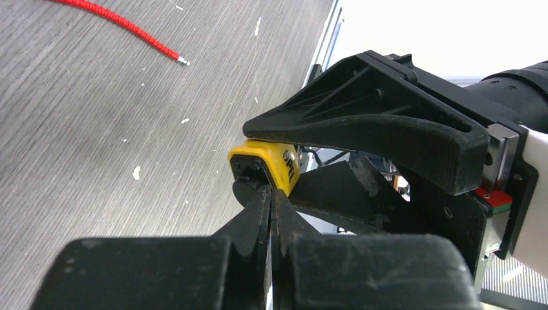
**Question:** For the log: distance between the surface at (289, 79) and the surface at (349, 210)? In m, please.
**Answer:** 0.314 meters

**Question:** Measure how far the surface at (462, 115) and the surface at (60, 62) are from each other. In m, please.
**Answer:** 0.206 meters

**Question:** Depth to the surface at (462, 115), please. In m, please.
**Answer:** 0.091 meters

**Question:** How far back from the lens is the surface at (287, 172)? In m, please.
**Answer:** 0.173 meters

